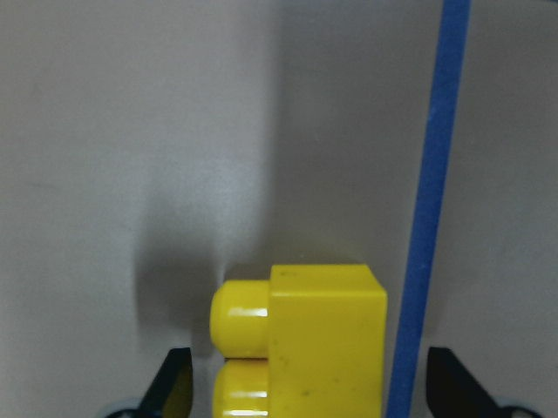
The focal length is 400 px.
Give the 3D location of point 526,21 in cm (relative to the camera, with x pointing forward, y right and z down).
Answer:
(14.4, 8.8, -6.8)

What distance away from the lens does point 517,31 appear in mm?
145

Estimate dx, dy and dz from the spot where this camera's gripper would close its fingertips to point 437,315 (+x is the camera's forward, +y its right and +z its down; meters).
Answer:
(0.003, 0.050, -0.015)

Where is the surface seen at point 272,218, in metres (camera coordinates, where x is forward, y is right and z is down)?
(0.154, -0.003, 0.003)

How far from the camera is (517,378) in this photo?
0.169m

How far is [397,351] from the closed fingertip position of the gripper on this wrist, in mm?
35

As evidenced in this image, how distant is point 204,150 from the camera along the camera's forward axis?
14.9 centimetres

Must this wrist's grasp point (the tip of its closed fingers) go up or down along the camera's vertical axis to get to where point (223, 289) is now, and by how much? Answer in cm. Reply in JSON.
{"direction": "up", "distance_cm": 3.0}

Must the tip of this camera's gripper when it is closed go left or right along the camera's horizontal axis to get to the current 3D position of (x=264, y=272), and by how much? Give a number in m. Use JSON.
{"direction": "left", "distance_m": 0.019}

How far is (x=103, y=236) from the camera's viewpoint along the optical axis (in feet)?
0.504

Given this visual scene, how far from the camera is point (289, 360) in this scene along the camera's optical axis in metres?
0.131

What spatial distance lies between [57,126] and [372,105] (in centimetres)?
11.4

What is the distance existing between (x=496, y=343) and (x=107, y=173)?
168mm

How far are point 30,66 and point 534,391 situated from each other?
23.5cm

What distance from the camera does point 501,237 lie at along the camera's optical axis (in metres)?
0.158

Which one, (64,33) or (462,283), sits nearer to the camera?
(64,33)

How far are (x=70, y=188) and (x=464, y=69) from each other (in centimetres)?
15.1

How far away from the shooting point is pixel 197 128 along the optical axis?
148 mm

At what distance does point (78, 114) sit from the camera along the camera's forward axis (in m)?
0.146

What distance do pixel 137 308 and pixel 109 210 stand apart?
4.0 centimetres

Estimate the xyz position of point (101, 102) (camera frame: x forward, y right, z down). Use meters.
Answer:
(0.145, -0.064, -0.039)

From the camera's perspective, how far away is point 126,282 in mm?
157

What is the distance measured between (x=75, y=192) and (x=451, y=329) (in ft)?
0.513

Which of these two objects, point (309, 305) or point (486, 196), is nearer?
point (309, 305)

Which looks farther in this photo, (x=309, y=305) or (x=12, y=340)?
(x=12, y=340)
